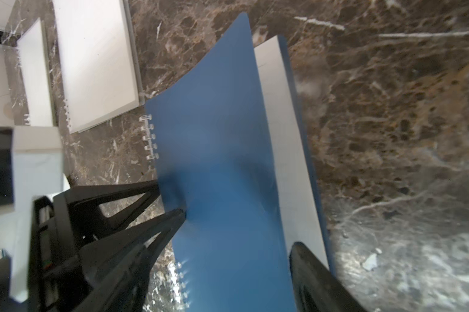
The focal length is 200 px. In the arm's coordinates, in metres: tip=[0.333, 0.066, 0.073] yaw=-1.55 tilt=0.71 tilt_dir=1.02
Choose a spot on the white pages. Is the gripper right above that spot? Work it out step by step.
White pages: at (278, 117)
Going straight down, the gripper lands at: (270, 208)
Gap right in the image: about 0.002 m
Gap up in the image: about 0.060 m
Image right, in the arm's axes = (cos(yaw), sin(yaw)) = (cos(-1.55), sin(-1.55)) = (0.021, -1.000)
Image up, in the arm's axes = (-sin(yaw), cos(yaw)) = (1.000, 0.021)
Move = gap right * image right + gap up * image up = 0.002 * (0.021, -1.000) + 0.060 * (1.000, 0.021) = (0.060, -0.001) m
Target = tip + move = (0.333, 0.066) + (0.060, -0.001) = (0.393, 0.065) m
Length of the move = sqrt(0.060^2 + (-0.001)^2) = 0.060 m
Lined up (within 0.02 m)? 0.060 >= 0.02, so no
